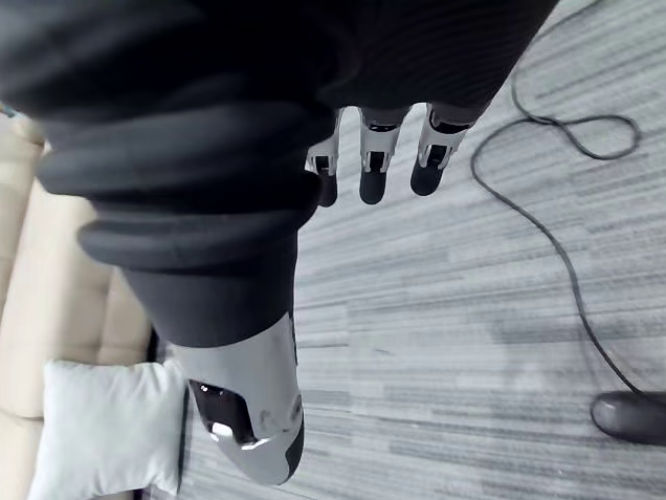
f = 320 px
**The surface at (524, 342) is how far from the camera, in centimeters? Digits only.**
53.9

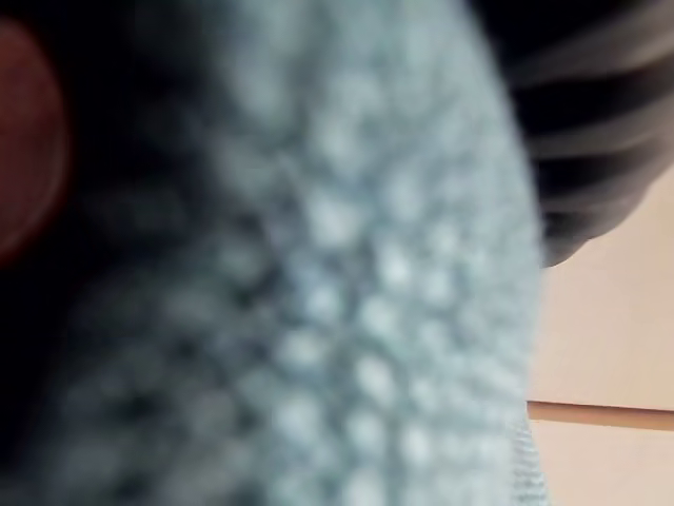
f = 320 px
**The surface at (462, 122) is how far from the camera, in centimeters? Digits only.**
7.3

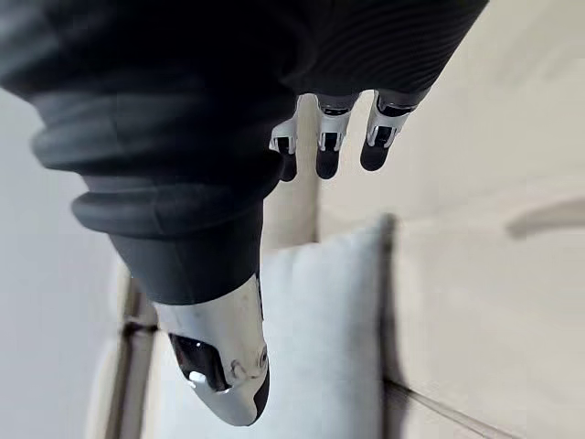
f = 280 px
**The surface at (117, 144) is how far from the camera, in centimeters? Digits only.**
4.8

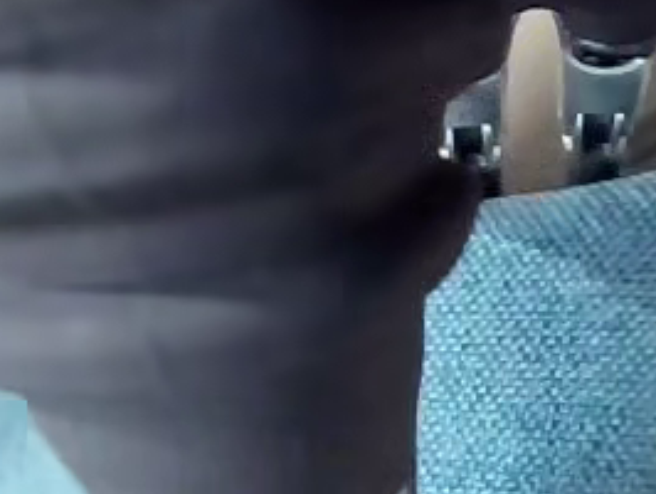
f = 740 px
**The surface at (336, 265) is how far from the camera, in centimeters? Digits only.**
5.7

